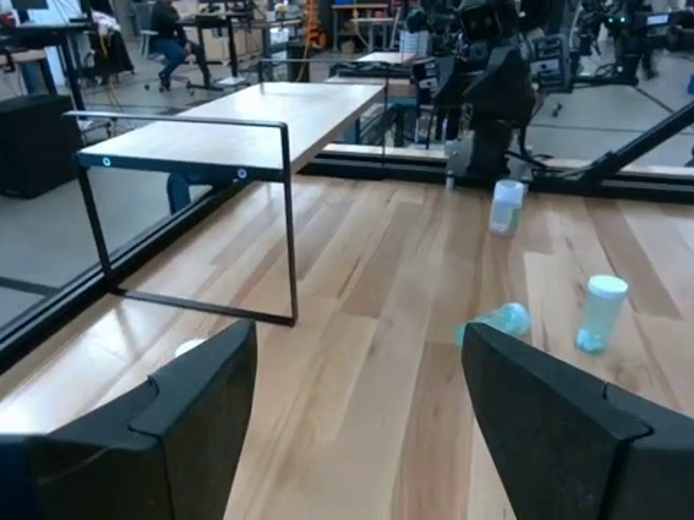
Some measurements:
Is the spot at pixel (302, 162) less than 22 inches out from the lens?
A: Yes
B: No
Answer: A
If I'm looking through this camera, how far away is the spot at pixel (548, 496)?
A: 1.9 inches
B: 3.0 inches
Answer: B
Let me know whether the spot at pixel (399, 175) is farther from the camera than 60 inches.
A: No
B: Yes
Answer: A
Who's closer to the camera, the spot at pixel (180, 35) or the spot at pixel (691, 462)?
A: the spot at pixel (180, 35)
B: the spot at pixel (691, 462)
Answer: B
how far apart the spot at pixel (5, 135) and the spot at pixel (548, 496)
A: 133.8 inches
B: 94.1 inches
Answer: A
